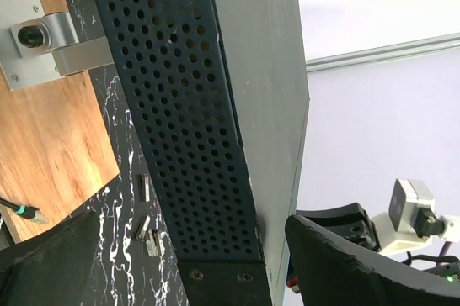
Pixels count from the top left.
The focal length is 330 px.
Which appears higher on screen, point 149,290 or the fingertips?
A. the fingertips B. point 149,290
A.
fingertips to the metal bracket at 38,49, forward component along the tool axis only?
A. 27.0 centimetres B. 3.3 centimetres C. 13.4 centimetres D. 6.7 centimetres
A.
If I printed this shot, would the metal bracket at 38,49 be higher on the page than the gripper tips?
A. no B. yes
B.
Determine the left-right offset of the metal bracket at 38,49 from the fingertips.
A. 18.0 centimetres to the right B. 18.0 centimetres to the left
B.
